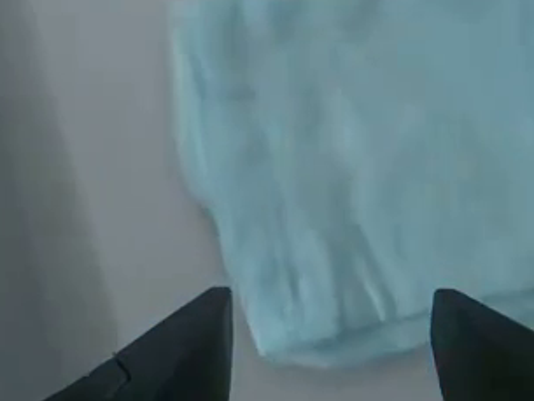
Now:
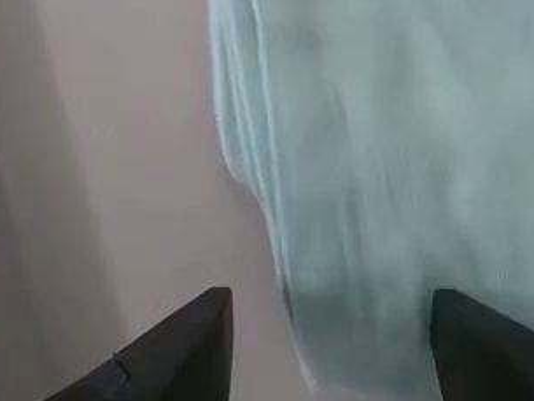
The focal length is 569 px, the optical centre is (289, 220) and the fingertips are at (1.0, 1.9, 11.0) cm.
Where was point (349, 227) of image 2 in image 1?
[277, 228]
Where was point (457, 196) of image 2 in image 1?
[362, 207]
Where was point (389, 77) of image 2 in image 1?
[307, 122]
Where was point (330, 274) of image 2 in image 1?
[264, 262]
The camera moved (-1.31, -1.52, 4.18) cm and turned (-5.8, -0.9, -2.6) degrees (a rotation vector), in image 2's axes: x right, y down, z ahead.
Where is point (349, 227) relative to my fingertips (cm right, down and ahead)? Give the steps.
Same point in image 1: (277, 228)
Lens distortion: small
With the camera's turn undone = (277, 228) rotated by (5.8, 0.9, 2.6) degrees = (287, 170)
Parallax in x = 287 - 349 = -62 px
Pixels from centre = 287 - 289 = -2 px
Depth = (focal length * move right - pixels from centre * move ahead) / parallax = (569 * (-1.31) - (-2) * 4.18) / (-62) = (-745.39 - (-8.36)) / (-62) = -737.03 / (-62) = 11.9 cm
Right of the camera = (x - centre x) * depth / focal length = (349 - 289) * 11.9 / 569 = 1.3 cm
Down from the camera = (y - centre y) * depth / focal length = (227 - 220) * 11.9 / 569 = 0.1 cm
From the fingertips = (right, down, depth) - fingertips = (1.3, 0.1, 11.9) - (1.0, 1.9, 11.0) = (0.3, -1.8, 0.9) cm
Would the fingertips close on that exact spot? maybe
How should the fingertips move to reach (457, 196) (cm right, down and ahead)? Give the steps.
Same point in image 1: (362, 207)
Lens distortion: small
With the camera's turn undone = (362, 207) rotated by (5.8, 0.9, 2.6) degrees = (374, 153)
Parallax in x = 374 - 457 = -83 px
Pixels from centre = 374 - 289 = 85 px
Depth = (focal length * move right - pixels from centre * move ahead) / parallax = (569 * (-1.31) - 85 * 4.18) / (-83) = (-745.39 - 355.3) / (-83) = -1100.69 / (-83) = 13.3 cm
Right of the camera = (x - centre x) * depth / focal length = (457 - 289) * 13.3 / 569 = 3.9 cm
Down from the camera = (y - centre y) * depth / focal length = (196 - 220) * 13.3 / 569 = -0.6 cm
From the fingertips = (right, down, depth) - fingertips = (3.9, -0.6, 13.3) - (1.0, 1.9, 11.0) = (2.9, -2.5, 2.3) cm
Would the fingertips close on that exact spot? no
